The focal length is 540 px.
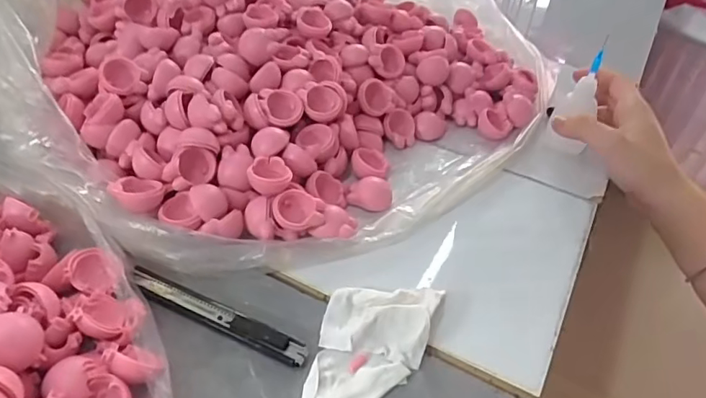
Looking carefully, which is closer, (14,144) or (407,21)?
(14,144)

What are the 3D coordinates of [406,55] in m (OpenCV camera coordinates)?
(0.049, -0.131, 0.492)

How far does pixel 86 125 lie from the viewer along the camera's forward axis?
1.218ft

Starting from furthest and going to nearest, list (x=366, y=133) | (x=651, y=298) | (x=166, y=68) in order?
(x=651, y=298) > (x=366, y=133) > (x=166, y=68)

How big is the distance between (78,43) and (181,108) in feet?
0.47

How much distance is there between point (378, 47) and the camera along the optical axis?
452mm

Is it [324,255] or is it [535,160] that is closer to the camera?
[324,255]

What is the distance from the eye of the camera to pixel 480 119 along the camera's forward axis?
1.566 ft

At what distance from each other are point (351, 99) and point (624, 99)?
8.88 inches

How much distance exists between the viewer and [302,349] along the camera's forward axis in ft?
1.00

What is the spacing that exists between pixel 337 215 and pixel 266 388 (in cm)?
12.4

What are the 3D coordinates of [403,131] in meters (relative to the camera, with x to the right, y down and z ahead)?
(0.042, -0.057, 0.456)

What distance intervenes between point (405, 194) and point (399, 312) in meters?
0.11

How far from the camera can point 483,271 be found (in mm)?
366

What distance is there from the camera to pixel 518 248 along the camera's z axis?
380 mm

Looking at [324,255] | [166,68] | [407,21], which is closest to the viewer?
[324,255]

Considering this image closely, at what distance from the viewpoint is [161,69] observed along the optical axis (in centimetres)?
39.7

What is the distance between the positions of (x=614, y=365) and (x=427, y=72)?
0.95 m

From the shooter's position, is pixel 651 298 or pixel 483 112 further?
pixel 651 298

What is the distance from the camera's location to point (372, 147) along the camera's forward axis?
17.00 inches

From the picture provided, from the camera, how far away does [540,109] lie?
0.51 meters

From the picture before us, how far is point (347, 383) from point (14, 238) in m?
0.21

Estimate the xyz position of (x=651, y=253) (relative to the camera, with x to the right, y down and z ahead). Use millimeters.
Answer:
(591, 108, 1073)
